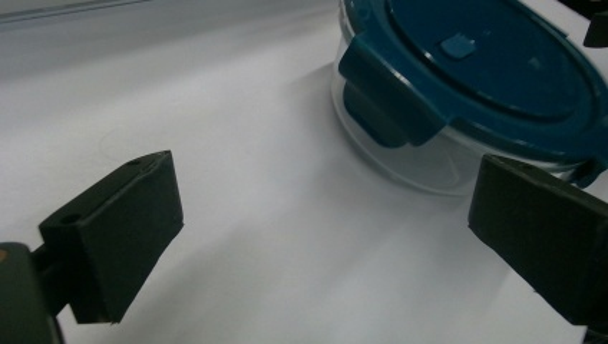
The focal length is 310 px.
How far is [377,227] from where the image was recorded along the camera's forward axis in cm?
15.8

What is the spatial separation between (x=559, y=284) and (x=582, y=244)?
11 mm

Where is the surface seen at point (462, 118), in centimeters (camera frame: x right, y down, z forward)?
(5.8, -2.0, 11.4)

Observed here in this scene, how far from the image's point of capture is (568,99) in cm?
14.4

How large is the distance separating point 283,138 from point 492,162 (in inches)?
4.31

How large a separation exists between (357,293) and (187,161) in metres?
0.099

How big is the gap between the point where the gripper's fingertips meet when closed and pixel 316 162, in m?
0.058

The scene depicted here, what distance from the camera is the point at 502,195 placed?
0.265ft

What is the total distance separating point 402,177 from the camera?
6.72 inches

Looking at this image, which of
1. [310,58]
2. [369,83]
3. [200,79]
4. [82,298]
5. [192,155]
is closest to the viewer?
[82,298]

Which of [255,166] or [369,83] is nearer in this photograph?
[369,83]

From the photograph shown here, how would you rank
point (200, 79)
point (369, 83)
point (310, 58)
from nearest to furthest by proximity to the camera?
point (369, 83)
point (200, 79)
point (310, 58)

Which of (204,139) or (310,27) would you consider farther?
(310,27)

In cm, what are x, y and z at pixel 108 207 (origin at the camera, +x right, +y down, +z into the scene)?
(-4.0, 0.7, 6.3)

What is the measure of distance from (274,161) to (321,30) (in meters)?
0.133

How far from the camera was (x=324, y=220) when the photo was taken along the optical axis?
15.2 cm

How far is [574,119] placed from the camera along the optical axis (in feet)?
0.456

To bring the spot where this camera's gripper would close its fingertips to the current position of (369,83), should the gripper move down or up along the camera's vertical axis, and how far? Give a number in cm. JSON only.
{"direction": "up", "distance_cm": 3.7}

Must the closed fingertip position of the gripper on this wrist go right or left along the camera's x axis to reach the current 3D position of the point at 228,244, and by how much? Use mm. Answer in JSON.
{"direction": "left", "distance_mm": 42}

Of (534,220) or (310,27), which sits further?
(310,27)

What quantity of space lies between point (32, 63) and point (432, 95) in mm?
188

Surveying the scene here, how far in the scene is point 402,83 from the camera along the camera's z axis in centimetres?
11.7

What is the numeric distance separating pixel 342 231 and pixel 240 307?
0.058m

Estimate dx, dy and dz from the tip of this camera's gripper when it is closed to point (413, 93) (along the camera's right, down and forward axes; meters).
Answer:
(0.031, -0.031, 0.004)

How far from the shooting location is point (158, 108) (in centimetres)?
16.0

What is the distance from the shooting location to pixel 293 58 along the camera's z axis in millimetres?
212

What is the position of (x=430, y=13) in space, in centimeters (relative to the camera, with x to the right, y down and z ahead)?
(6.0, -7.6, 14.7)
